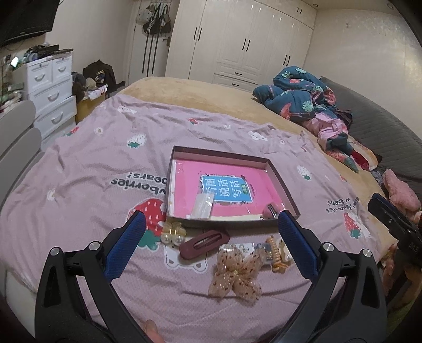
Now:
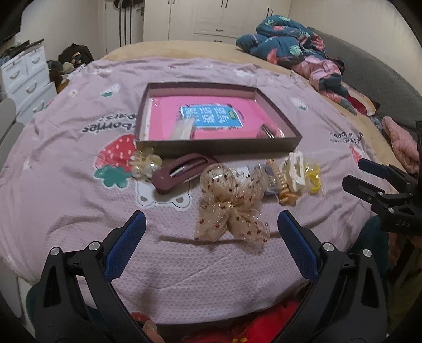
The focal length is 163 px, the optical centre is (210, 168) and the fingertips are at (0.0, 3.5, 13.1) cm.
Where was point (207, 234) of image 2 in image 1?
[217, 292]
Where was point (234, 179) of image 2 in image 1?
[241, 255]
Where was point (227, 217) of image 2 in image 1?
[233, 282]
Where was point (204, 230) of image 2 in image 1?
[216, 290]
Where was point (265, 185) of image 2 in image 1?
[263, 259]
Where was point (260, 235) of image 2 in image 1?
[254, 295]
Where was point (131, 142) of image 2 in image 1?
[158, 208]
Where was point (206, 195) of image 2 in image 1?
[220, 266]
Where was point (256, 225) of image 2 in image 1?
[252, 288]
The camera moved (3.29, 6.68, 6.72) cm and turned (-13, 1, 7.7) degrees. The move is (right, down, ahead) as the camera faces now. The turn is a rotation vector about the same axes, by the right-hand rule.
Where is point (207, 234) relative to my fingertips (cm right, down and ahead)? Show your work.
Match in image 1: (217, 292)
Lens distortion: too large to triangulate
Depth by eye ≈ 16.3 cm
Right of the camera ≈ -0.3 cm
Down from the camera ≈ 7.0 cm
Offset = (right, down, depth) − fingertips = (-0.3, 7.0, 16.3) − (0.0, 3.5, 13.1) = (-0.3, 3.5, 3.2) cm
Is that point where the fingertips would close? no
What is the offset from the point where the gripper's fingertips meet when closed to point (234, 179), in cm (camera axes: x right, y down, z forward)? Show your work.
Match in image 1: (241, 255)
Lens distortion: too large to triangulate
Depth by eye ≈ 19.5 cm
Right of the camera = (x − centre x) × depth ÷ focal length = (234 − 210) × 19.5 ÷ 163 = 2.9 cm
Down from the camera = (y − centre y) × depth ÷ focal length = (179 − 168) × 19.5 ÷ 163 = 1.3 cm
Offset = (right, down, depth) − fingertips = (2.9, 1.3, 19.5) − (0.0, 3.5, 13.1) = (2.9, -2.2, 6.4) cm
Is that point where the fingertips would close? no
